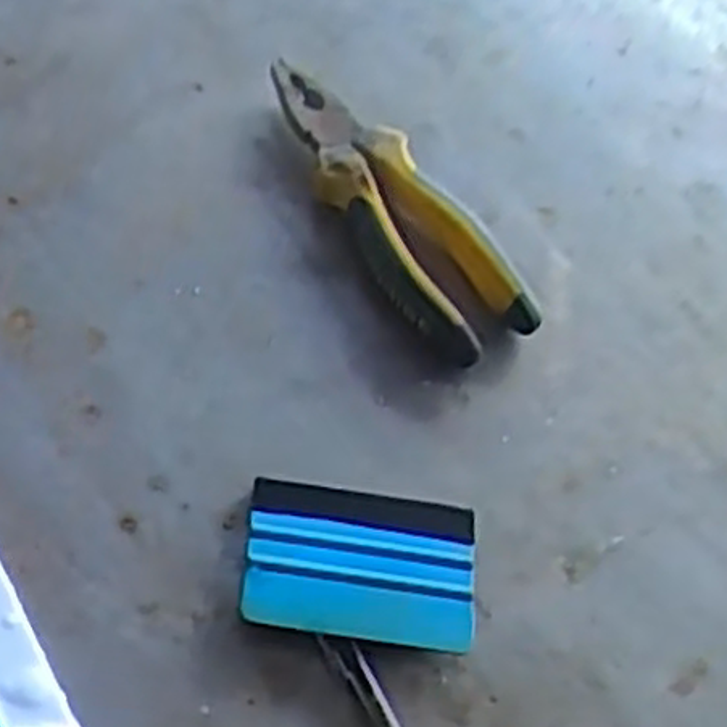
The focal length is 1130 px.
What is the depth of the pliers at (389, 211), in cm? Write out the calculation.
Opposite edges: (269, 66), (482, 351)
True span across the line of sight ~ 17.8 cm
Apparent span = sqrt((482 - 269)**2 + (351 - 66)**2) = 356 px
Depth = focal length * true span / apparent span = 1130 * 17.8 / 356 = 56.5 cm
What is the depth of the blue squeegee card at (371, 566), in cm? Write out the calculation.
Opposite edges: (245, 550), (475, 582)
True span across the line of sight ~ 10.0 cm
Apparent span = sqrt((475 - 245)**2 + (582 - 550)**2) = 232 px
Depth = focal length * true span / apparent span = 1130 * 10.0 / 232 = 48.7 cm
